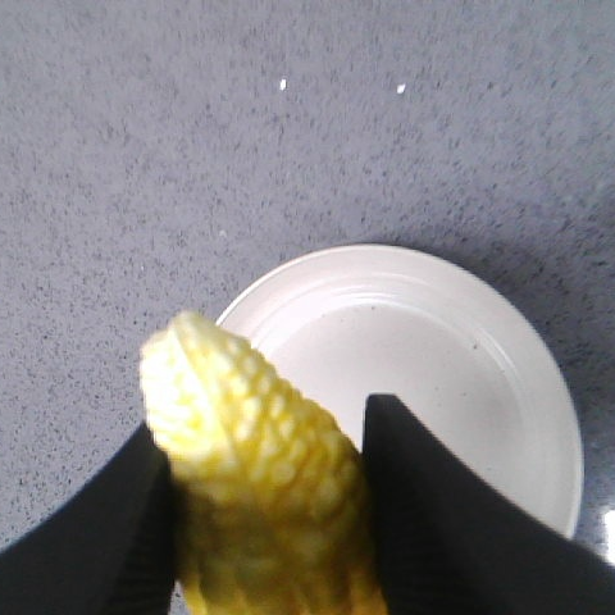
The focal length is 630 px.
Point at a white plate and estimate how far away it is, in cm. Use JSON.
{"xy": [354, 320], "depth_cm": 33.5}
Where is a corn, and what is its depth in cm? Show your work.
Location: (273, 541)
Opposite edges: (176, 484), (353, 449)
Size in pixels = √((353 − 176)² + (484 − 449)²) = 180 px
Actual size ≈ 3.0 cm
Distance = focal length × actual size ÷ size in pixels = 630 × 3.0 ÷ 180 = 10.5 cm
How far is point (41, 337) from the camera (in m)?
0.42
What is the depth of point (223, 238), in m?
0.38
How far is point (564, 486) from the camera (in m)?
0.28
